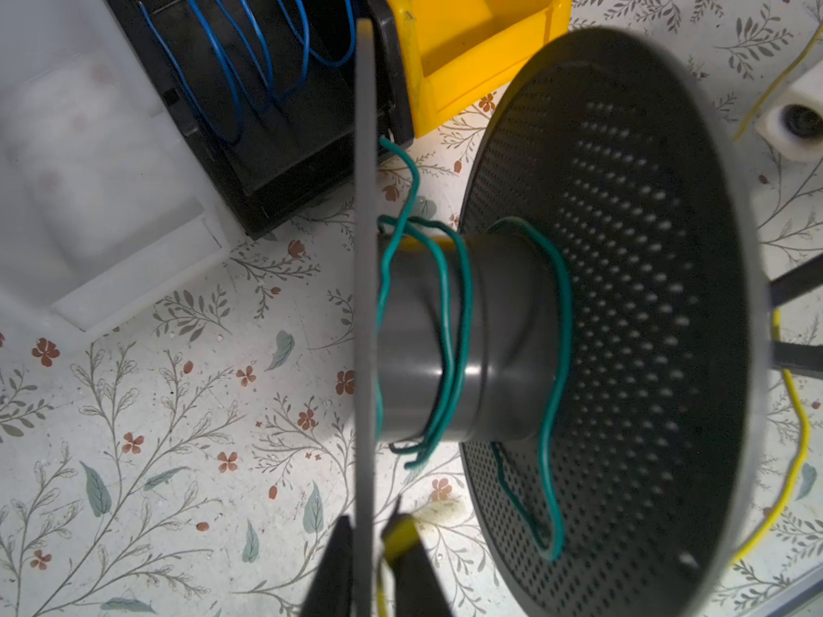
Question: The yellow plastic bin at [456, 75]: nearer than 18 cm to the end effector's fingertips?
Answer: no

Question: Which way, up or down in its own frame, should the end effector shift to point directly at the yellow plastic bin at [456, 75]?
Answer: up

